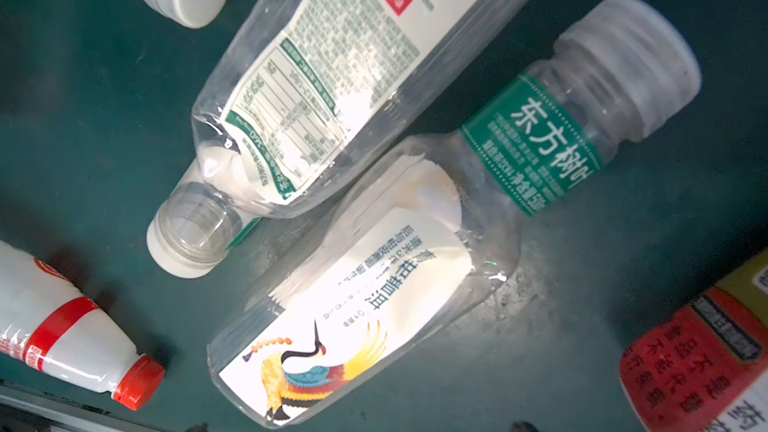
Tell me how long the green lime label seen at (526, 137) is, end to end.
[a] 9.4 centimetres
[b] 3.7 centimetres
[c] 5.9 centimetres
[b]
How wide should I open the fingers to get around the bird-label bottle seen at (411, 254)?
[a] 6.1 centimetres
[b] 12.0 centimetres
[a]
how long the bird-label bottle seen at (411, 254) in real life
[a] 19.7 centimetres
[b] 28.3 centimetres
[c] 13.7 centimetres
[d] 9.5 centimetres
[a]
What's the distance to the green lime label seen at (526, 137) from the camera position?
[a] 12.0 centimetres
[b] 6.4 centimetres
[a]
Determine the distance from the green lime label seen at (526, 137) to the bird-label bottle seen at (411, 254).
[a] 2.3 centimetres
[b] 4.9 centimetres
[b]
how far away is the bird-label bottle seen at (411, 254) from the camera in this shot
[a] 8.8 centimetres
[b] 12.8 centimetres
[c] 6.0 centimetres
[b]
